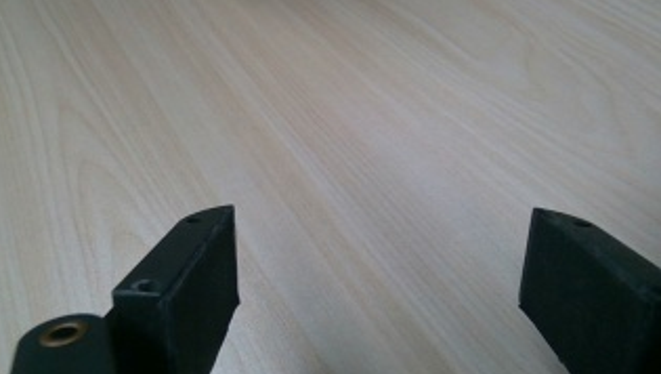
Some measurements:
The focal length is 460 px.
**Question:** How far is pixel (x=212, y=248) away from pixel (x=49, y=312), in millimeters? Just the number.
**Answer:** 103

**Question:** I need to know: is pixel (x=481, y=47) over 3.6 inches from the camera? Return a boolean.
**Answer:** true

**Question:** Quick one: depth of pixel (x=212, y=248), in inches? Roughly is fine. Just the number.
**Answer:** 3

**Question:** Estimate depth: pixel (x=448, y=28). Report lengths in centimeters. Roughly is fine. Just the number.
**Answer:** 21

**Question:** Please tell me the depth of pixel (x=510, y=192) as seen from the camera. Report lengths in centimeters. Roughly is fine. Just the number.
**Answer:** 16

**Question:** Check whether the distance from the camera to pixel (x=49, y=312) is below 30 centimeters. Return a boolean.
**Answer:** true

